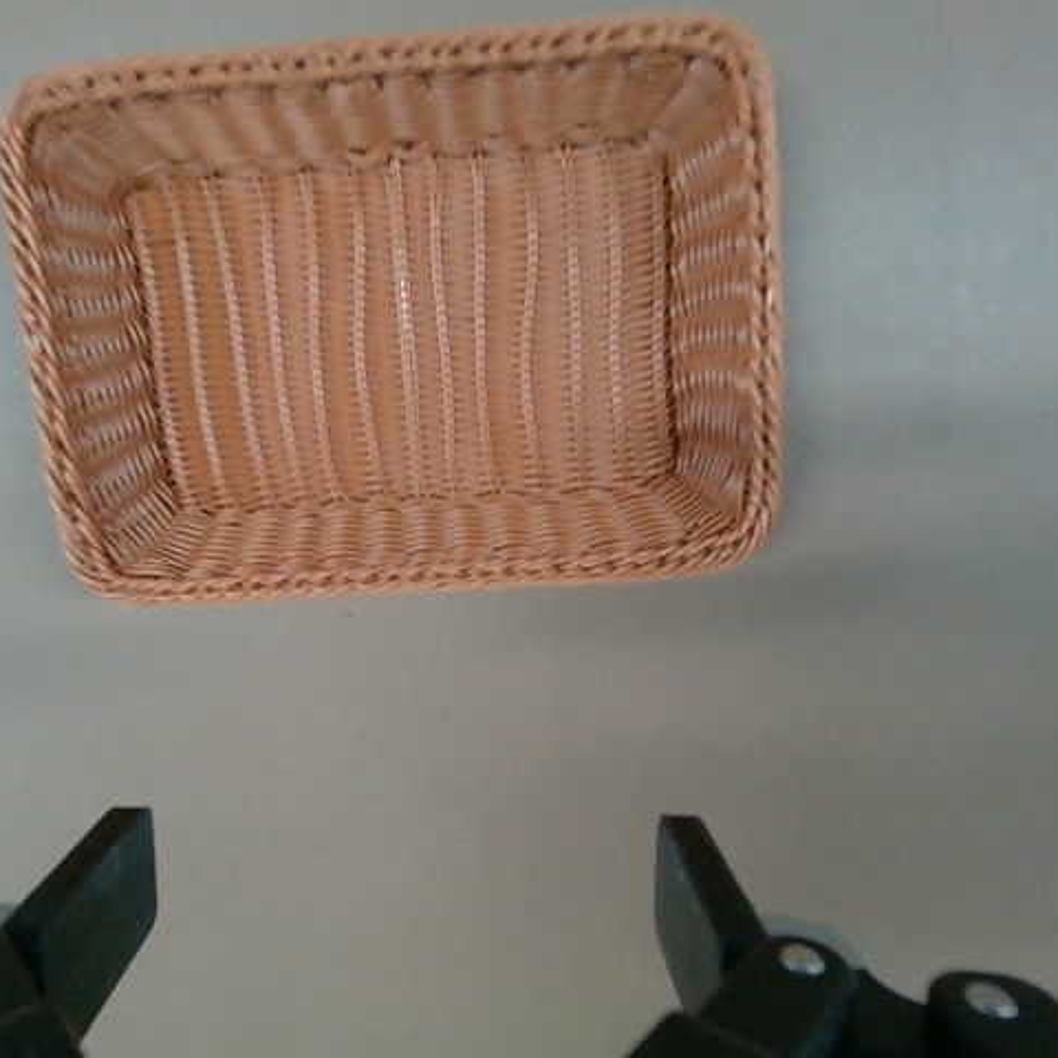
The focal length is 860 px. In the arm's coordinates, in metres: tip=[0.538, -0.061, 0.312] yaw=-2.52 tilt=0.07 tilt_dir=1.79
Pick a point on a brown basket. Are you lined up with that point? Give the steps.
Brown basket: pixel (411, 580)
Where the gripper would land: (455, 585)
Offset right in the picture ≈ -0.021 m
Offset up in the picture ≈ 0.003 m
Picture right, in the arm's axes = (cos(yaw), sin(yaw)) = (cos(-2.52), sin(-2.52)) = (-0.813, -0.582)
Picture up, in the arm's axes = (-sin(yaw), cos(yaw)) = (0.582, -0.813)
Move = offset right * picture right + offset up * picture up = -0.021 * (-0.813, -0.582) + 0.003 * (0.582, -0.813) = (0.019, 0.010) m
Target = tip + move = (0.538, -0.061) + (0.019, 0.010) = (0.557, -0.051) m
Distance to move = sqrt(0.019^2 + 0.010^2) = 0.021 m
Lined up (within 0.02 m)? 0.021 >= 0.02, so no
